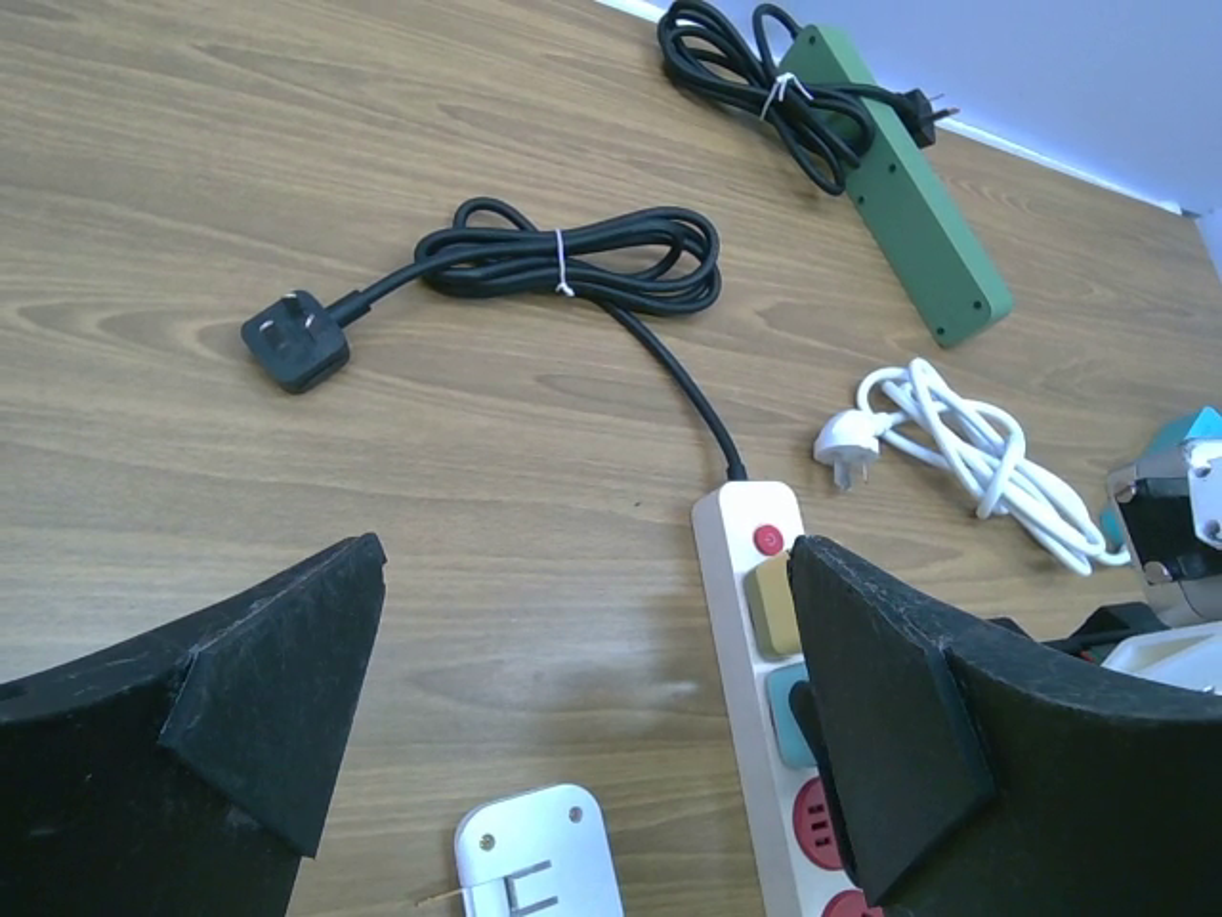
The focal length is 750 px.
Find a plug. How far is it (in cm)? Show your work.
Pixel: (846, 444)
Opposite edges: (831, 466), (877, 420)
Apparent size = √((877 − 831)² + (466 − 420)²) = 65 px
Real size ≈ 3.7 cm
Distance from the camera = focal length × real size / apparent size = 750 × 3.7 / 65 = 42.7 cm
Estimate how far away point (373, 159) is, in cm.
39.0
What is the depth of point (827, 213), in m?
0.521
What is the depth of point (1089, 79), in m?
0.615
